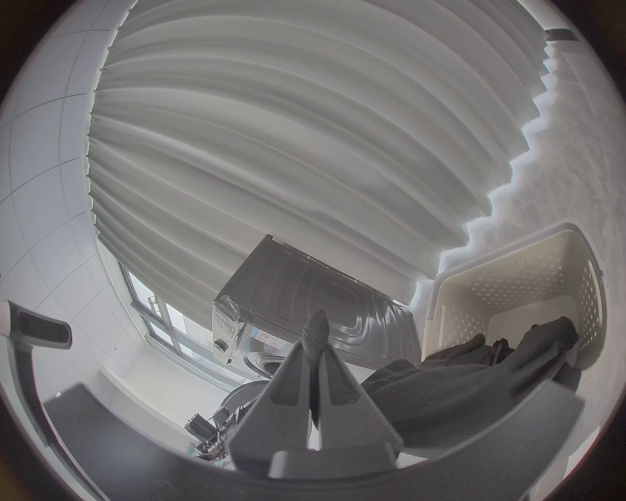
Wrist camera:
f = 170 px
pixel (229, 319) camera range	16.3 in.
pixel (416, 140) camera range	18.5 in.
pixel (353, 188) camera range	26.3 in.
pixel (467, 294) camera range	14.4 in.
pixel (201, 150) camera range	22.5 in.
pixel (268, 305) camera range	19.0 in.
